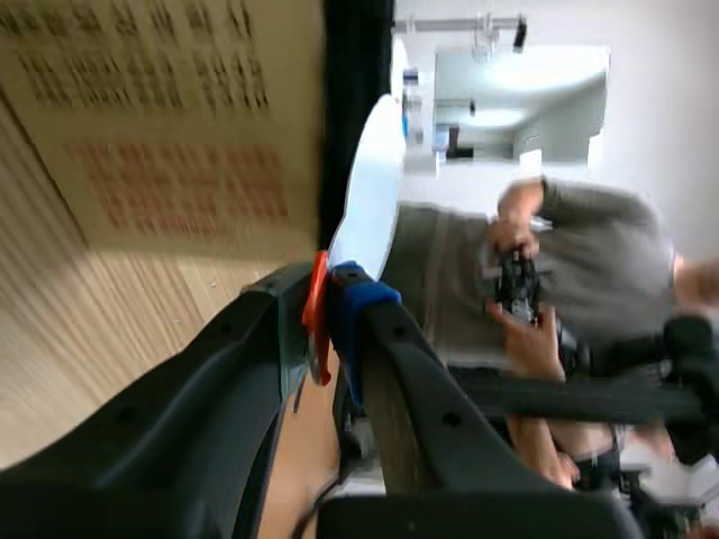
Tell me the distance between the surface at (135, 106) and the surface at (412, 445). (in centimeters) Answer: Roughly 12.4 centimeters in a straight line.
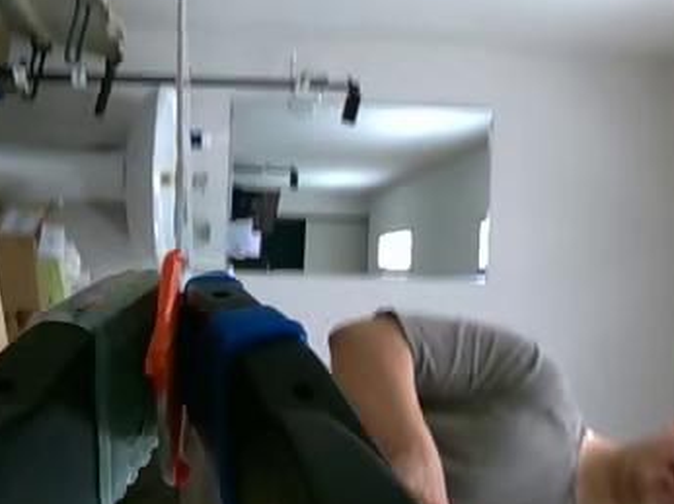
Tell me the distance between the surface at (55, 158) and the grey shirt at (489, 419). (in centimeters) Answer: Roughly 168.1 centimeters in a straight line.
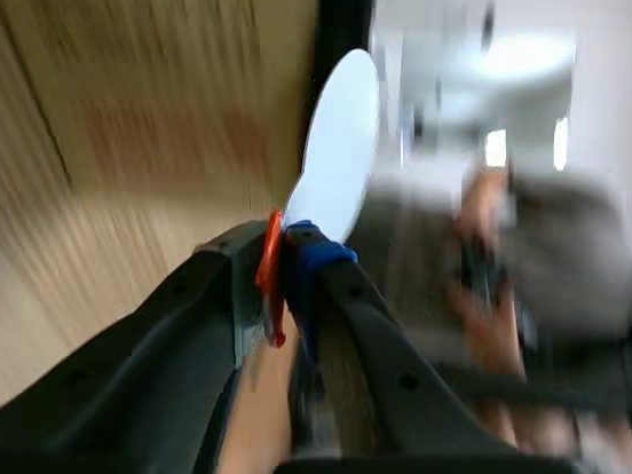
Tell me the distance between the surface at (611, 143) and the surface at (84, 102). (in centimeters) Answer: Roughly 257.8 centimeters in a straight line.
